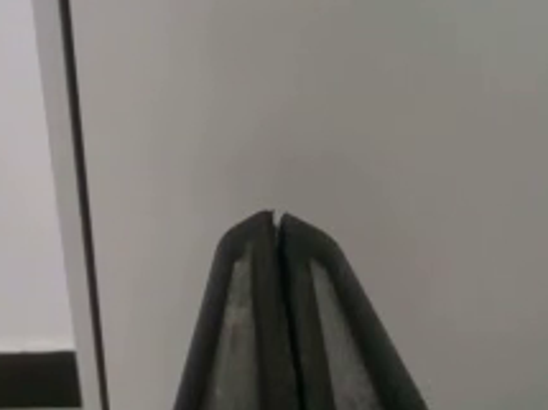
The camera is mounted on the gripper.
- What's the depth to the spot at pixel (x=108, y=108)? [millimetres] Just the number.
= 276
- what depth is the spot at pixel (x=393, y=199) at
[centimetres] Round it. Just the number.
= 32
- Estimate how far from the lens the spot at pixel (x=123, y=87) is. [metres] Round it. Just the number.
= 0.27
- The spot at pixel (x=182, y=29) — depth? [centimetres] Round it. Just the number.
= 27
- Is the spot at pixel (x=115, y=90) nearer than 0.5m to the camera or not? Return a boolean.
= true
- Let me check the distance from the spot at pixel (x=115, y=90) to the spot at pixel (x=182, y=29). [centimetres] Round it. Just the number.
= 3
